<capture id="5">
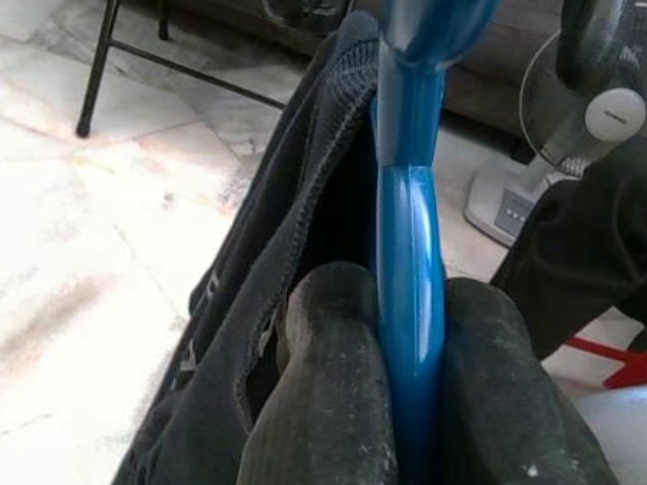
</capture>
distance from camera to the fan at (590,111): 1095 millimetres.
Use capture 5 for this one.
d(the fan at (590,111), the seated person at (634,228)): 524 millimetres.
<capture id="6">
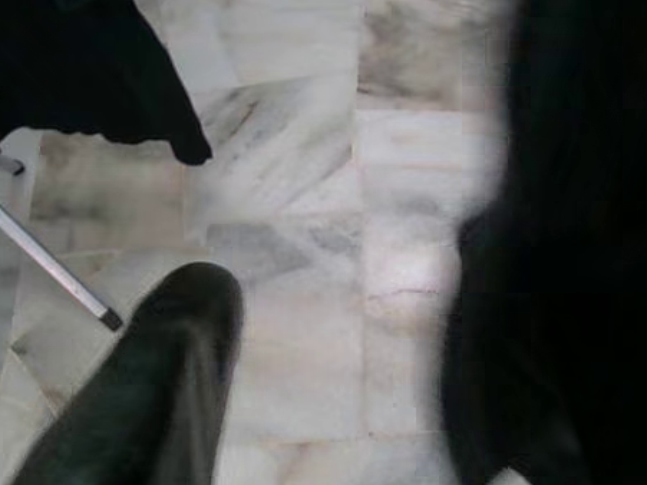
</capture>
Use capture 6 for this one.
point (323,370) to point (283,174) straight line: 363 millimetres.
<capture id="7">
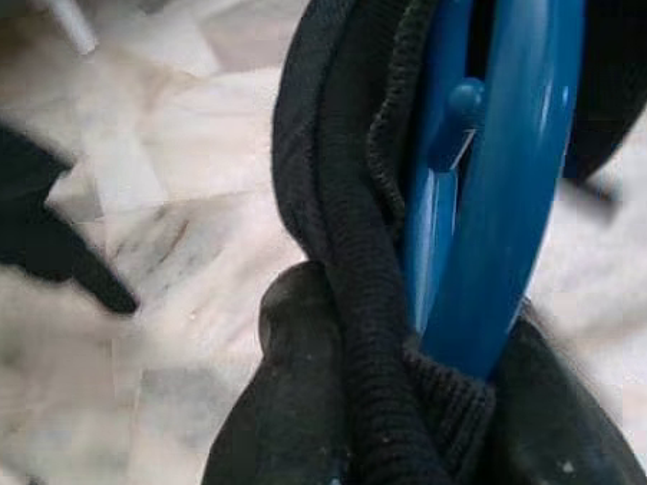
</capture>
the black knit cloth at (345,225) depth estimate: 82 millimetres.
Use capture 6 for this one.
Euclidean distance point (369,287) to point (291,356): 154 millimetres.
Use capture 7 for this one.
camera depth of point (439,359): 62 millimetres.
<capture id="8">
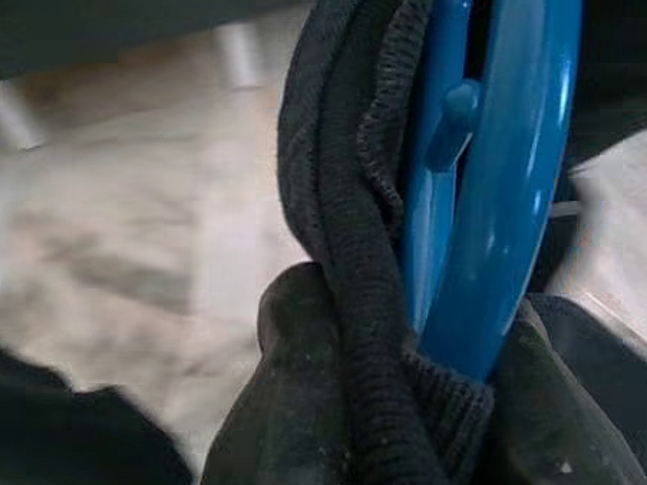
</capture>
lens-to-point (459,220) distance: 64 millimetres.
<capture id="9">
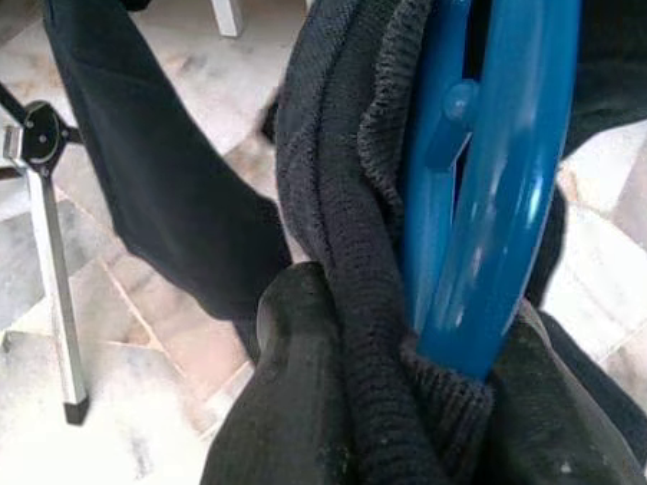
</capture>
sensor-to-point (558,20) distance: 59 millimetres.
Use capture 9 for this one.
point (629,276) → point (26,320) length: 915 millimetres.
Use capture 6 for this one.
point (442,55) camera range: 1072 millimetres.
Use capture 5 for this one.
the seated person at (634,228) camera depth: 652 millimetres.
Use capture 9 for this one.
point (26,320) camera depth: 892 millimetres.
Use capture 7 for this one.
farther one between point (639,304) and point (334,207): Point (639,304).
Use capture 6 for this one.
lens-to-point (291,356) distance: 846 millimetres.
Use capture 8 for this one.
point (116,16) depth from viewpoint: 860 millimetres.
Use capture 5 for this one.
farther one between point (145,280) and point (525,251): Point (145,280).
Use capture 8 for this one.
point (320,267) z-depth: 83 millimetres.
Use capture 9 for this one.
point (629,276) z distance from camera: 854 millimetres.
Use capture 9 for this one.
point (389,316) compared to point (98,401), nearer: Point (389,316).
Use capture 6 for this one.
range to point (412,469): 733 millimetres.
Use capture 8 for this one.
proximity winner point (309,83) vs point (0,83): Point (309,83).
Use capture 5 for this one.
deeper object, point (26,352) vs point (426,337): Point (26,352).
